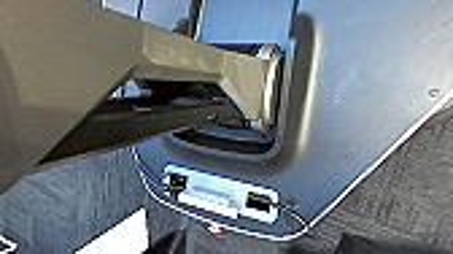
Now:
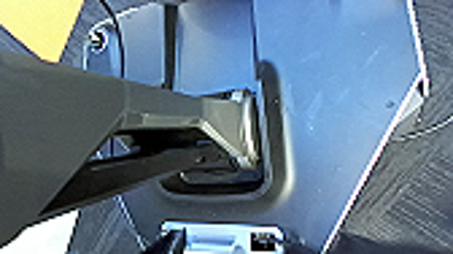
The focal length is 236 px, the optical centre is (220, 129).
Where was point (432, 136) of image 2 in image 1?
out of view
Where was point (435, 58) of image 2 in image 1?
out of view
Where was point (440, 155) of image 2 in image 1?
out of view
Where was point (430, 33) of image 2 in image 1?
out of view
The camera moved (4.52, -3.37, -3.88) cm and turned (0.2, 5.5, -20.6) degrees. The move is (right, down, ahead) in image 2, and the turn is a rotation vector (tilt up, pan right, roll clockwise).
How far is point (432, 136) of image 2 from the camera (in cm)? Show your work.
Same point in image 1: out of view, so can't triangulate
Estimated depth ≈ 53.6 cm
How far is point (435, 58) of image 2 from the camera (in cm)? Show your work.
Same point in image 1: out of view, so can't triangulate
Estimated depth ≈ 53.3 cm
